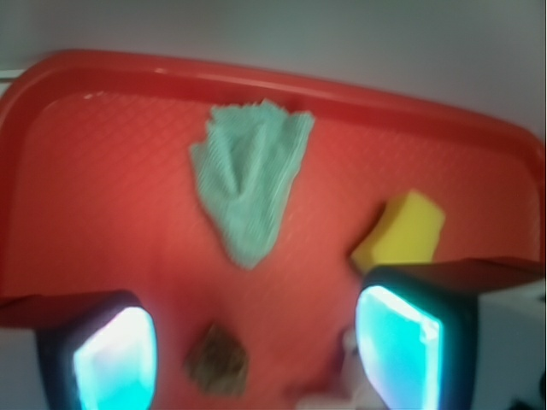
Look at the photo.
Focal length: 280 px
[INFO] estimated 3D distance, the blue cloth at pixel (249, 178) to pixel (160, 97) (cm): 8
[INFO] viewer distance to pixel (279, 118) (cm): 17
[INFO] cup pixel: not in frame
